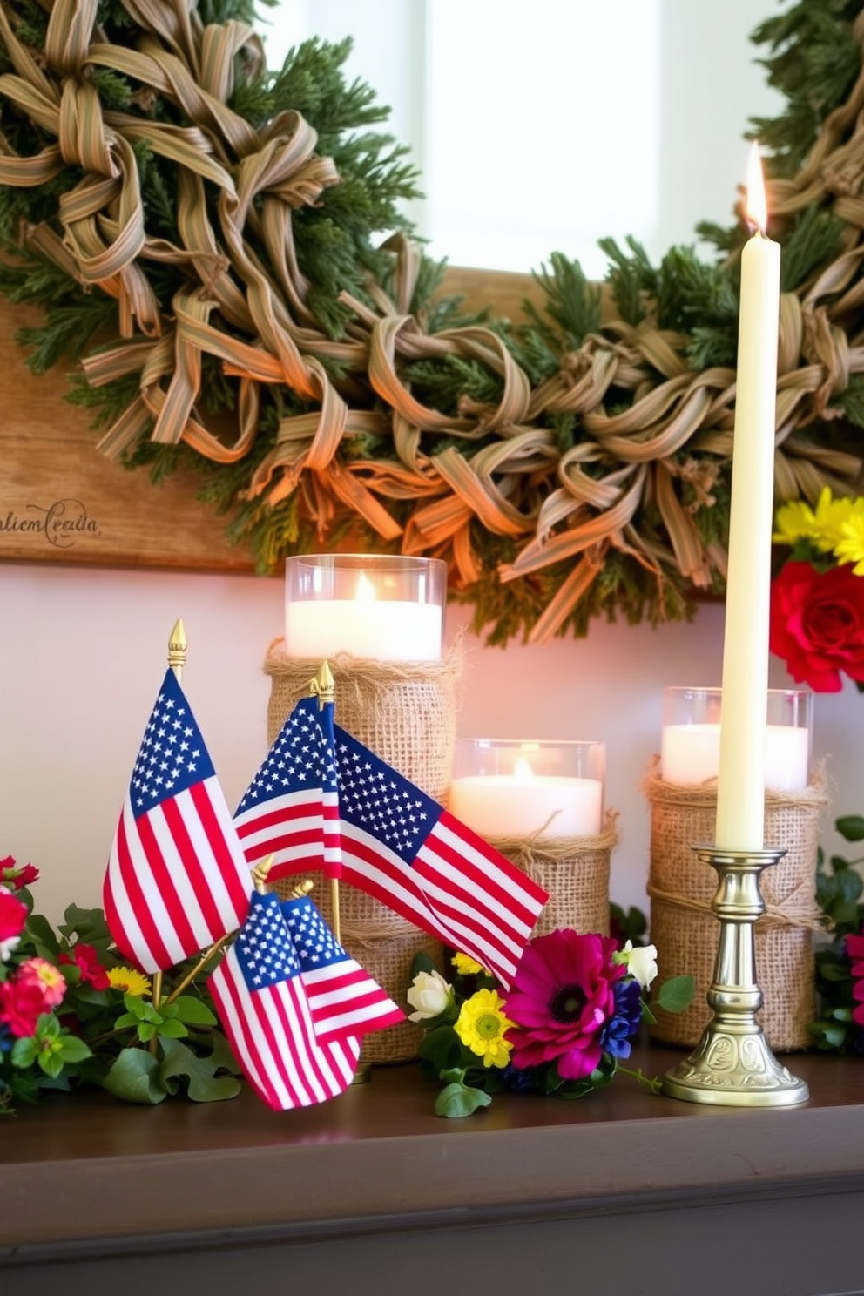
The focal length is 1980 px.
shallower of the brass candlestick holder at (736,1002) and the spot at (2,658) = brass candlestick holder at (736,1002)
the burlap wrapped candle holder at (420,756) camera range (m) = 0.994
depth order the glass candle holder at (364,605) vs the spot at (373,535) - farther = spot at (373,535)
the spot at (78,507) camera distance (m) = 1.107
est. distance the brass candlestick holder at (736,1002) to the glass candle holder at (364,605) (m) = 0.264
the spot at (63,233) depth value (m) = 1.057
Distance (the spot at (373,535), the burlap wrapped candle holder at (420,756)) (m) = 0.193
